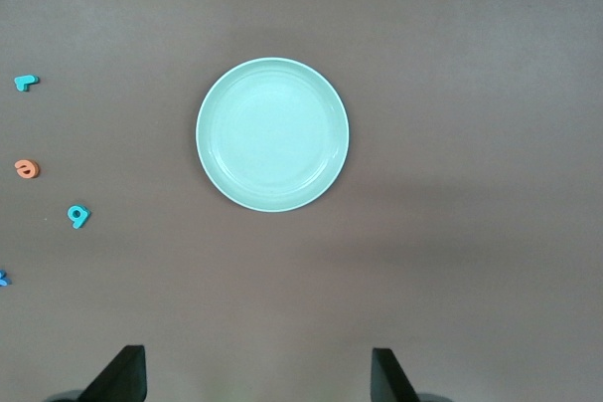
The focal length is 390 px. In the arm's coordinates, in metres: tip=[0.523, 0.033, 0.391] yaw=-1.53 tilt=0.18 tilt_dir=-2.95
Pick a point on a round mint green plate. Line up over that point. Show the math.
Round mint green plate: at (272, 127)
Spot straight below the gripper: (269, 179)
Offset right in the picture ≈ 0.007 m
Offset up in the picture ≈ 0.070 m
Picture right, in the arm's axes = (cos(yaw), sin(yaw)) = (cos(-1.53), sin(-1.53)) = (0.041, -0.999)
Picture up, in the arm's axes = (-sin(yaw), cos(yaw)) = (0.999, 0.041)
Move = offset right × picture right + offset up × picture up = 0.007 × (0.041, -0.999) + 0.070 × (0.999, 0.041) = (0.070, -0.004) m
Goal = tip + move = (0.523, 0.033) + (0.070, -0.004) = (0.593, 0.029) m
Length of the move = √(0.070² + (-0.004)²) = 0.070 m
Lined up already (within 0.02 m)? 0.070 ≥ 0.02, so no
